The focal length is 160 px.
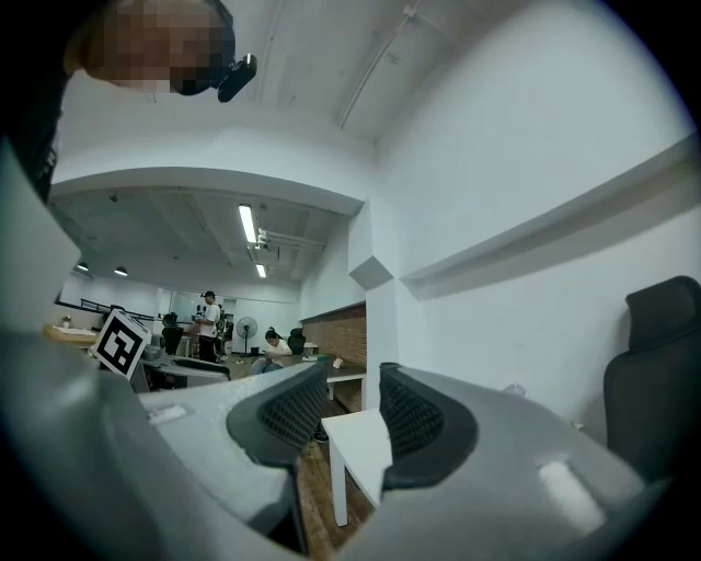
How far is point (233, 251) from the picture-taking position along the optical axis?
4.521m

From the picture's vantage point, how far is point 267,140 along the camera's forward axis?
1.067 m

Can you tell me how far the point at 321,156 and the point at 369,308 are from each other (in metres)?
1.384

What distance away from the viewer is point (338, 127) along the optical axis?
1.472 meters

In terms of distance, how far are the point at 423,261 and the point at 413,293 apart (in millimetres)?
282

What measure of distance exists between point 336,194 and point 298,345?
8.166ft

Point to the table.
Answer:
(362,444)

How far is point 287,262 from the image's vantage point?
16.532 feet

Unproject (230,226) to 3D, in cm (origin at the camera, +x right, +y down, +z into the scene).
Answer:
(-292.5, -129.4, 338.8)

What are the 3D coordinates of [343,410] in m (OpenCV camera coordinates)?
(-0.105, 1.780, 1.900)

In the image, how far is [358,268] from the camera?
1.260 metres

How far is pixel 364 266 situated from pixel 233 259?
5.501 metres

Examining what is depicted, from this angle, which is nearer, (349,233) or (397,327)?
(397,327)

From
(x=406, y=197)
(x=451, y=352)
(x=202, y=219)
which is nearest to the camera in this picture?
(x=451, y=352)

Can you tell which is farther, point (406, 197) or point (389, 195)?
point (389, 195)

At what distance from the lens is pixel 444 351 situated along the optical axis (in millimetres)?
833

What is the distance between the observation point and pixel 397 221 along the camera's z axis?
115.6cm

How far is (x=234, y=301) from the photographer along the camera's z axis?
5.078 m
